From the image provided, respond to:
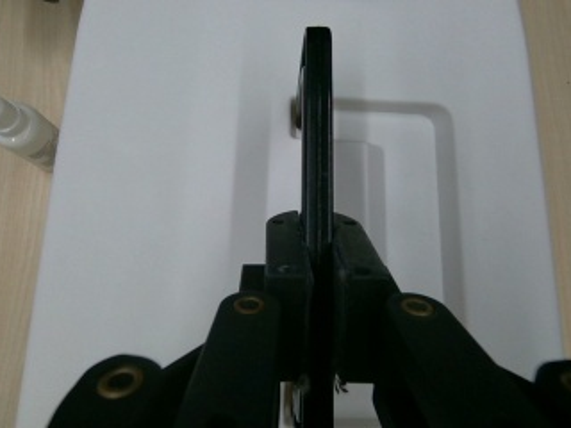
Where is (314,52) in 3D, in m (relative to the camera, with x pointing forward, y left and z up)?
(0.099, -0.007, 0.041)

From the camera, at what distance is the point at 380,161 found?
140 mm

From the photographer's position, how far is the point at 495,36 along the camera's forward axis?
0.502 ft

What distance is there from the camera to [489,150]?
0.448ft

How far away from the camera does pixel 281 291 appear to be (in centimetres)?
7.6

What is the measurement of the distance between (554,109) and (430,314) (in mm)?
339

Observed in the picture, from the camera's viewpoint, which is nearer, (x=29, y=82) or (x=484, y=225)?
(x=484, y=225)

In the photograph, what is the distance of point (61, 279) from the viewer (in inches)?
4.32

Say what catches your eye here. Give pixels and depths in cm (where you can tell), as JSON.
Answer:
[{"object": "white lid", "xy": [161, 179], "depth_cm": 12.5}, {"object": "handle", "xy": [318, 123]}]

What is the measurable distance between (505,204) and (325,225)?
0.245 feet

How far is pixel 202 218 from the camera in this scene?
0.12 metres

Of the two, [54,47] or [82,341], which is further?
[54,47]

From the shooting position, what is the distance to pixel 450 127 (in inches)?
5.50

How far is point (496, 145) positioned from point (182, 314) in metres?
0.12

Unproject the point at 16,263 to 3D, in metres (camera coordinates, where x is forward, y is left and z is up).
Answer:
(0.265, 0.190, -0.035)

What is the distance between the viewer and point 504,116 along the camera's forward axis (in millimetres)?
141

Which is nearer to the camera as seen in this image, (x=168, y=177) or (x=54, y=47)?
(x=168, y=177)

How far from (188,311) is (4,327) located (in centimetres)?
22.7
